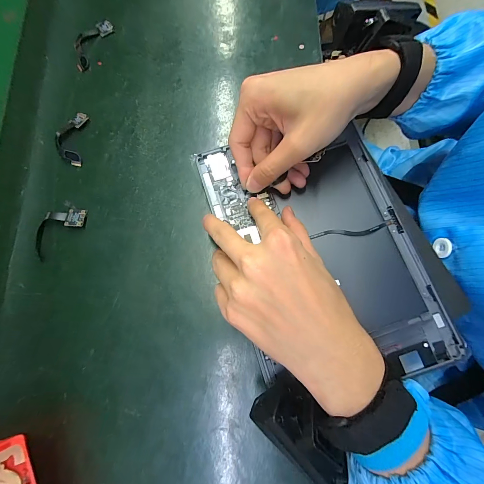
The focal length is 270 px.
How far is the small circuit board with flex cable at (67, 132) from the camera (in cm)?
31.6
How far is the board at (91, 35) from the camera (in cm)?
35.4
